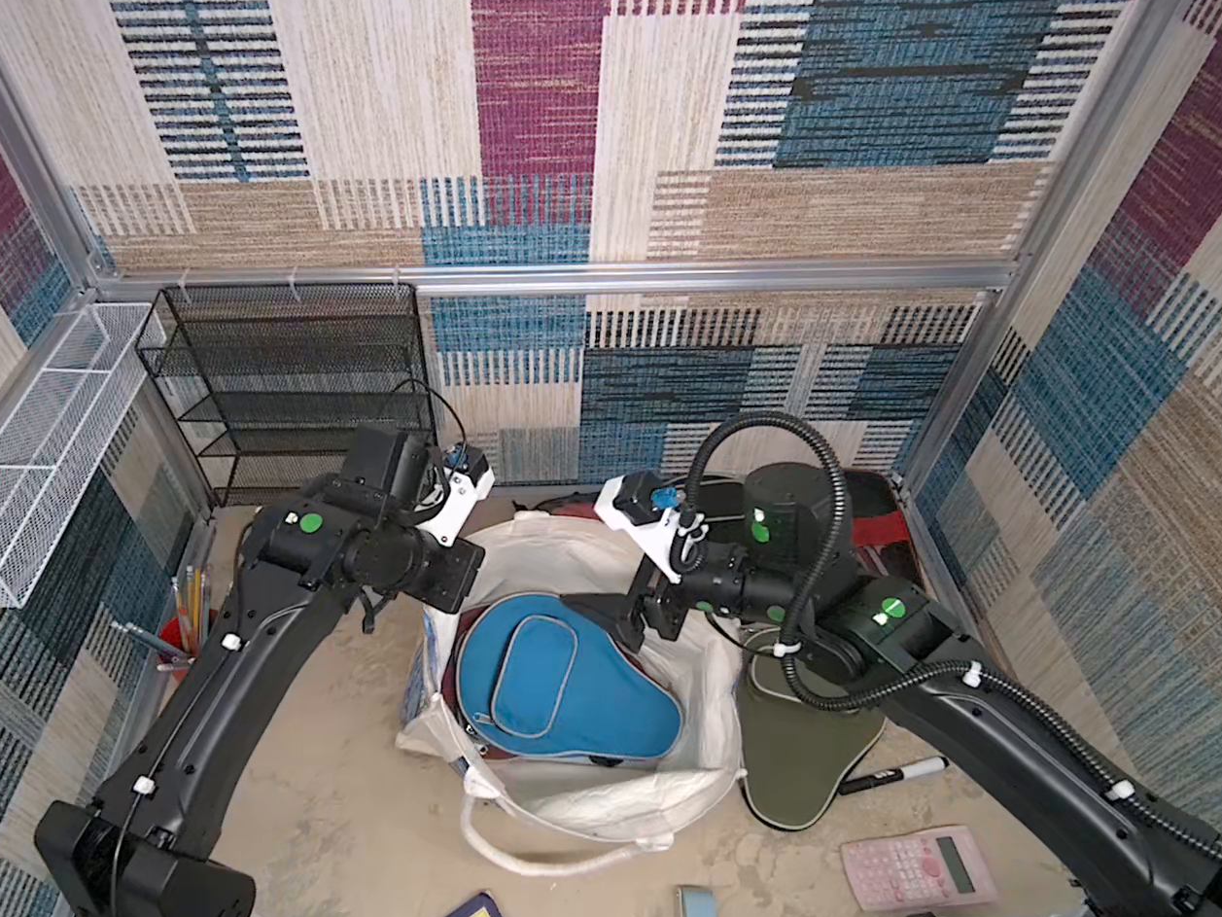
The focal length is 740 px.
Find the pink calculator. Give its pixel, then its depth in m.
(925, 868), 0.830 m
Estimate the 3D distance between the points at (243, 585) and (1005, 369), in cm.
104.1
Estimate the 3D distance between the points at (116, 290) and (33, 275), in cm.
9.7
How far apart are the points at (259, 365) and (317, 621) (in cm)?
72.6
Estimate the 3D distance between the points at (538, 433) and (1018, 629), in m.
0.743
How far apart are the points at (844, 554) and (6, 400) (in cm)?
84.3
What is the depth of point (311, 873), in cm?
85.0
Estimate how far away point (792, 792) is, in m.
0.885
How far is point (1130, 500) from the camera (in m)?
0.813
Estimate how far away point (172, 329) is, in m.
0.945
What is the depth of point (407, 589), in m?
0.636
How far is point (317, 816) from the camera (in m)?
0.892
